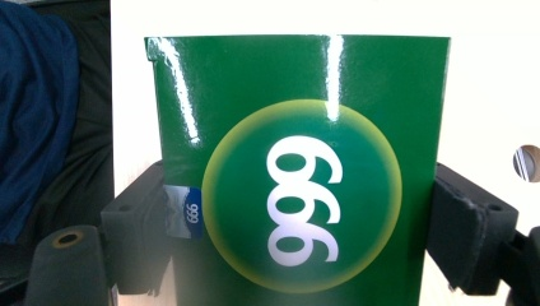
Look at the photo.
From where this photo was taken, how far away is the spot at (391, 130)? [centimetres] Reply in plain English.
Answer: Somewhere near 7.3 centimeters.
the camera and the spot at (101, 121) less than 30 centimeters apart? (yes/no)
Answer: No.
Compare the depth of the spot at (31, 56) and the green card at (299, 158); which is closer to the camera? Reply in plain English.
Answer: Pretty sure it's the green card at (299, 158).
